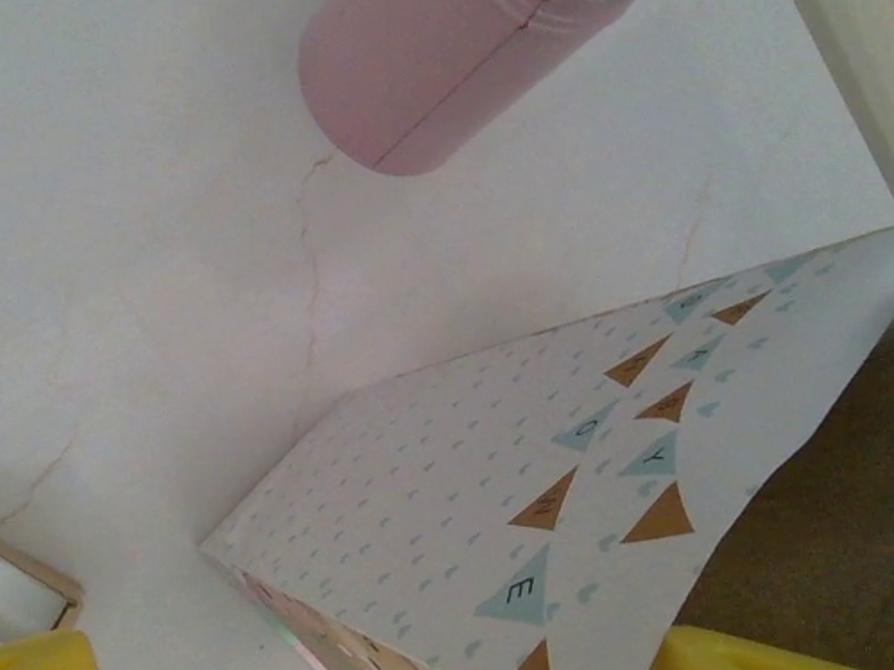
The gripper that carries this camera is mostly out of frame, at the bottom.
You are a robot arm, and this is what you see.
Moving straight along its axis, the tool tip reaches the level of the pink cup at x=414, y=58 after 0.26 m.
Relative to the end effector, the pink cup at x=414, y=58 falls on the right.
